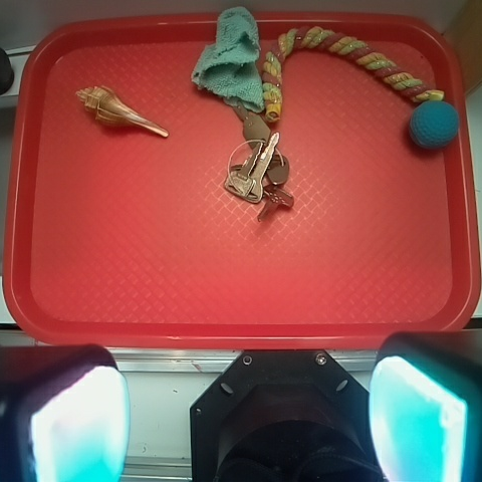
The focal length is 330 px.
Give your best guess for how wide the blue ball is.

0.038 metres or so.

